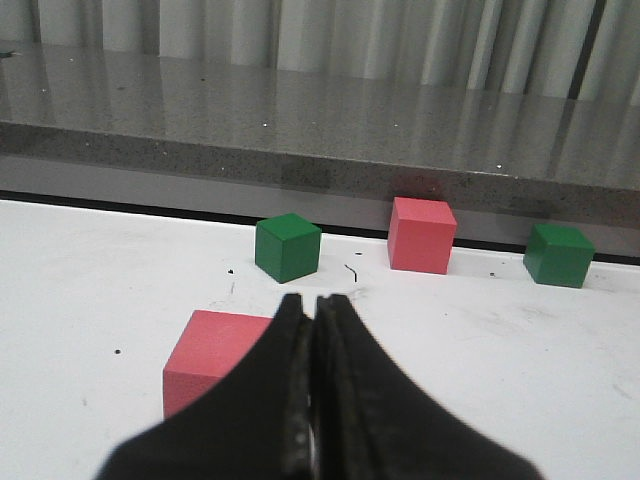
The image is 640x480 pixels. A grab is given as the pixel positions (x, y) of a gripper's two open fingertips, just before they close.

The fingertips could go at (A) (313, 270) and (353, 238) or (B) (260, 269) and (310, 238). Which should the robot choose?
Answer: B

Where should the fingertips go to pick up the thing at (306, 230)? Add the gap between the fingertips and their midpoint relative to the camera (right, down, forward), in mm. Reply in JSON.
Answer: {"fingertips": [[244, 249], [329, 254]], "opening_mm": 87, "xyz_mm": [-34, 35, 499]}

